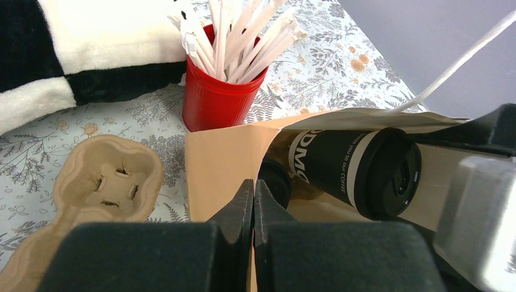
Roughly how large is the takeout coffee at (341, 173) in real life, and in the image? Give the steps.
Physical size ~ 12.4 cm
Endpoints: (297, 175), (419, 172)
Size in pixels = sqrt((419 - 297)**2 + (175 - 172)**2) = 122 px
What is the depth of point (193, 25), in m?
0.284
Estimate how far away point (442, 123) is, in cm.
19.9
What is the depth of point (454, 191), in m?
0.094
